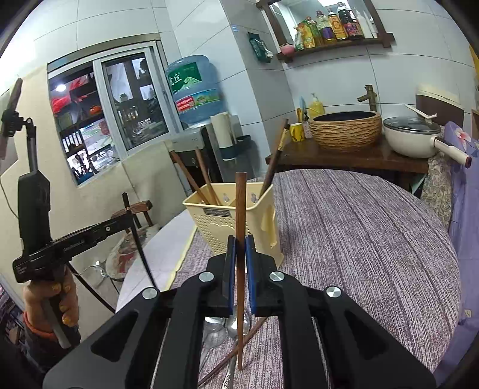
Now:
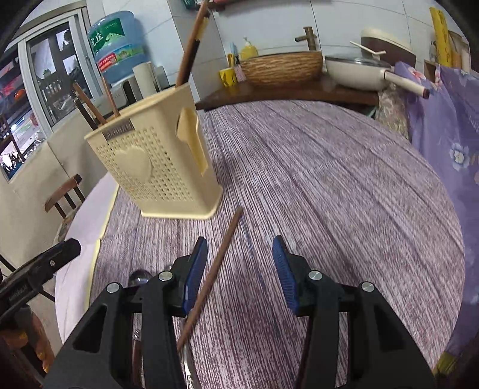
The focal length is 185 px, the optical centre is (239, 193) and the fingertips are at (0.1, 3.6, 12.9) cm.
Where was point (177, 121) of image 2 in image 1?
[261, 217]
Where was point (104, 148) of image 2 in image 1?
[201, 216]
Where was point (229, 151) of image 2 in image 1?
[293, 222]
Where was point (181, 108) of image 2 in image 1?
[265, 207]
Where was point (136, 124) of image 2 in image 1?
[233, 215]
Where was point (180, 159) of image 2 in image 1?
[258, 238]
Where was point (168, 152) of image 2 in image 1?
[252, 235]
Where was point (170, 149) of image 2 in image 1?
[254, 234]
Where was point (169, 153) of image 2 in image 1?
[253, 236]
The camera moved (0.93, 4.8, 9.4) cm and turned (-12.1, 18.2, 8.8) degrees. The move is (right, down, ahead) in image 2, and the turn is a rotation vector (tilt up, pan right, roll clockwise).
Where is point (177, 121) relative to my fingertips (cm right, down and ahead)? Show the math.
Match in image 1: (261, 217)
Lens distortion: too large to triangulate
Depth ~ 15.4 cm
Right of the camera ~ -5.7 cm
Down from the camera ~ -6.7 cm
From the fingertips = (right, down, depth) - fingertips = (-5.7, -6.7, 15.4) - (0.1, 3.6, 12.9) = (-5.8, -10.3, 2.5) cm
Between the fingers? no
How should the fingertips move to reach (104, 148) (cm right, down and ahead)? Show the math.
Match in image 1: (201, 216)
Lens distortion: too large to triangulate
Depth ~ 17.1 cm
Right of the camera ~ -16.1 cm
Down from the camera ~ -5.4 cm
From the fingertips = (right, down, depth) - fingertips = (-16.1, -5.4, 17.1) - (0.1, 3.6, 12.9) = (-16.2, -9.0, 4.2) cm
Between the fingers? no
